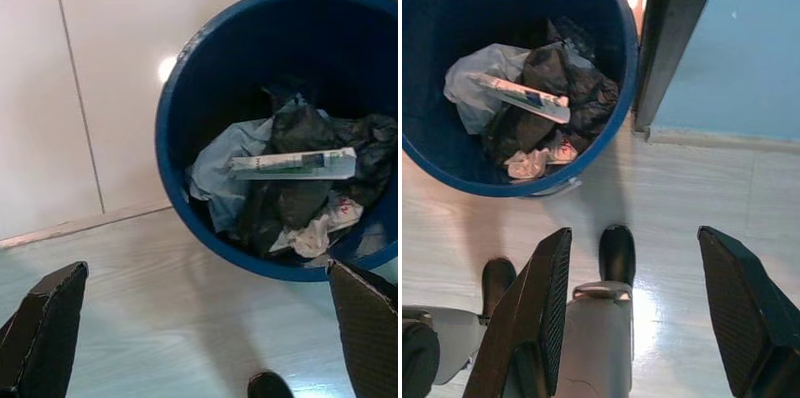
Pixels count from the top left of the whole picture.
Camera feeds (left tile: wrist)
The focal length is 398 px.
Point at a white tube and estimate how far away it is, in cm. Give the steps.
Location: (294, 163)
Opposite edges: (231, 173), (355, 162)
Apparent size = √((355 − 231)² + (173 − 162)²) = 124 px
Physical size ≈ 13.9 cm
Depth = focal length × physical size / apparent size = 398 × 13.9 / 124 = 44.6 cm
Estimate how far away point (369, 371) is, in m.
0.087
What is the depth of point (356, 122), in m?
0.485
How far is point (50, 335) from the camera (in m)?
0.082
